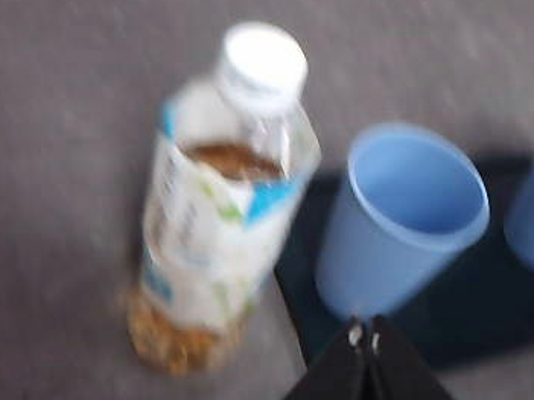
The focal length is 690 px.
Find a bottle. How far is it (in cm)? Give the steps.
Position in the image: (238, 152)
Endpoints: (149, 185), (295, 212)
Apparent span = sqrt((295 - 149)^2 + (212 - 185)^2) = 148 px
Physical span: about 6.2 cm
Distance = focal length * physical span / apparent span = 690 * 6.2 / 148 = 28.9 cm
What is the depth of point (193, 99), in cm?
26.7
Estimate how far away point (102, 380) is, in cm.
36.3
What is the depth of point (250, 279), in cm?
31.9
